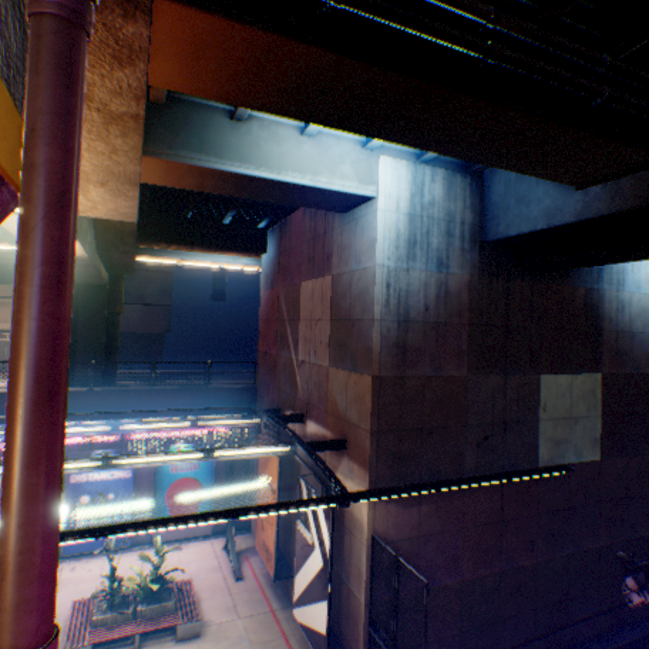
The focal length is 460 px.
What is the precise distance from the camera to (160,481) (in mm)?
21458

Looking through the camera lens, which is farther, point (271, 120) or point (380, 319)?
point (380, 319)

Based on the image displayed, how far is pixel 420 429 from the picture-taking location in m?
12.9

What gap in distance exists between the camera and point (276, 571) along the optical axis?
55.0 feet

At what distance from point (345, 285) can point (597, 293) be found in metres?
9.14

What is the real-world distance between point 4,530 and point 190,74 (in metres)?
6.57

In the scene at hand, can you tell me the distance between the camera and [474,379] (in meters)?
13.6

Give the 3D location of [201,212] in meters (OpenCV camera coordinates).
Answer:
(-5.68, -5.25, 21.41)

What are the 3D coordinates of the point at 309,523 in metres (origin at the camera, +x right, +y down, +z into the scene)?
(-0.40, 5.86, 13.69)

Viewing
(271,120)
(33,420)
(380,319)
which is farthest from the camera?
(380,319)

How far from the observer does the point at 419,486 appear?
10902 mm

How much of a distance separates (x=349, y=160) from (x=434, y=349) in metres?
5.77

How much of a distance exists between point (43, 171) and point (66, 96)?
0.33 meters

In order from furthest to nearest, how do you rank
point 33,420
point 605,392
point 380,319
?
point 605,392 → point 380,319 → point 33,420

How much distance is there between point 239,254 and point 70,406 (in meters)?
10.2

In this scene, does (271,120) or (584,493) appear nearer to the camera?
(271,120)

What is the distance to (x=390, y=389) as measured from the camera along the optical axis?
12.5m

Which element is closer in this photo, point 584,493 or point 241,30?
point 241,30

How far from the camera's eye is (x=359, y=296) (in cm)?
1310

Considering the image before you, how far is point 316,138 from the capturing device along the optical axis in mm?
11624

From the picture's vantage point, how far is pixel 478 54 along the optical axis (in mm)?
6471

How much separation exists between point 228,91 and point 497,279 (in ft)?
32.7

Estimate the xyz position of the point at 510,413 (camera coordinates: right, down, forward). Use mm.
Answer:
(5868, 2775, 14126)
